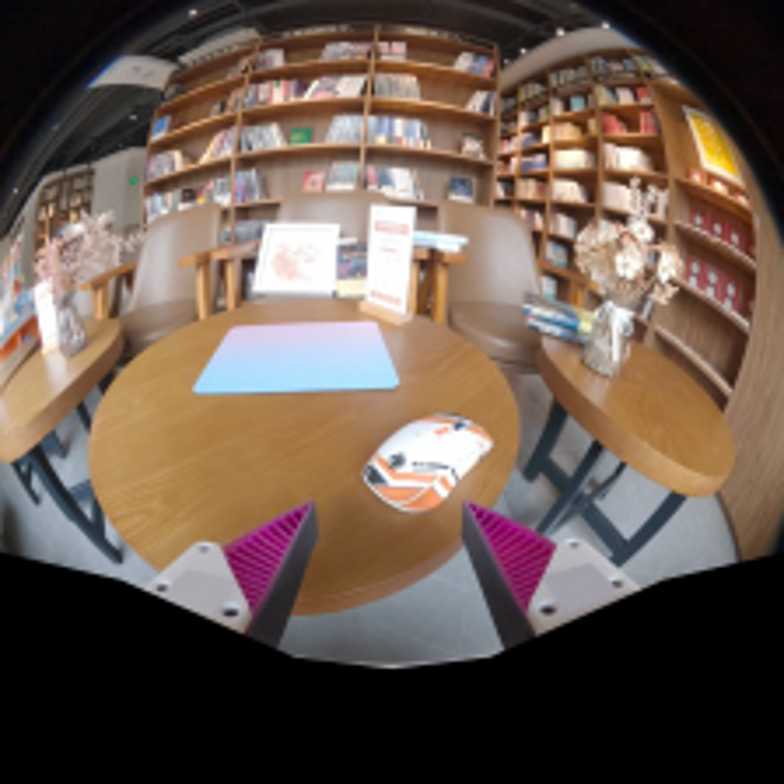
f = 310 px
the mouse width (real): 6.4 cm
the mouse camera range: 23.0 cm
